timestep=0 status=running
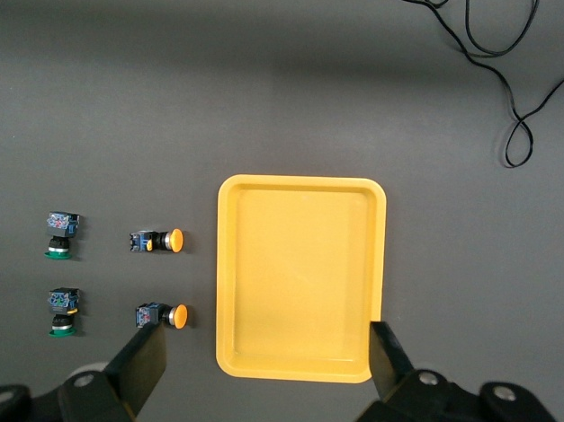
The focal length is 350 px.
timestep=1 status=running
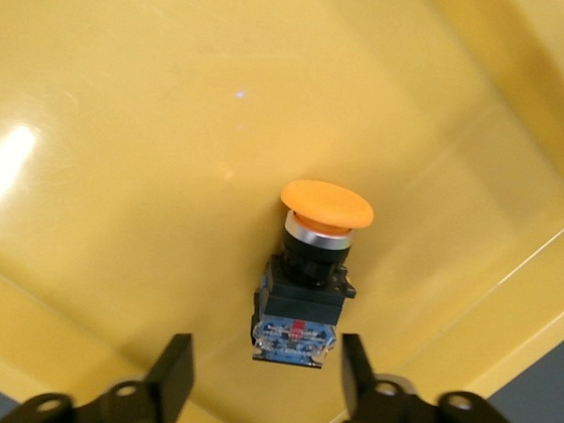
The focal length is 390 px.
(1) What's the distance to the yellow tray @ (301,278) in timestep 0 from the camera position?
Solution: approx. 58.5 centimetres
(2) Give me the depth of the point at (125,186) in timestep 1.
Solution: approx. 17.0 centimetres
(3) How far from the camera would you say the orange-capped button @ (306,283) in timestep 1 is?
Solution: approx. 16.0 centimetres
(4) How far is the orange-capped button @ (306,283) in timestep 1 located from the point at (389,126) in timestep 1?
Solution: approx. 7.7 centimetres
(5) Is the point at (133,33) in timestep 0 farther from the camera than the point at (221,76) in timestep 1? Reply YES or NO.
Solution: YES
